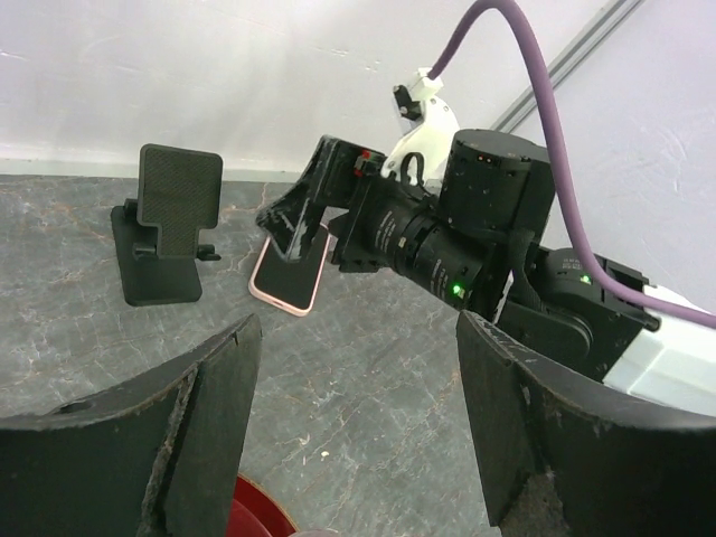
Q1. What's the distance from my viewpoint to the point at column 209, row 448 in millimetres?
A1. 99 millimeters

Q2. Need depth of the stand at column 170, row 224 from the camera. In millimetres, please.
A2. 377 millimeters

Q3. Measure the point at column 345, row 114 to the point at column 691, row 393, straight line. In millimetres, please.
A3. 511 millimeters

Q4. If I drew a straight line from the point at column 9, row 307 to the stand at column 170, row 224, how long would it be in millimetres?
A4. 140 millimeters

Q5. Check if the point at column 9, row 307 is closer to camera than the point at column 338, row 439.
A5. Yes

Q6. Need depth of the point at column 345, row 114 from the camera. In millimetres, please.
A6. 614 millimeters

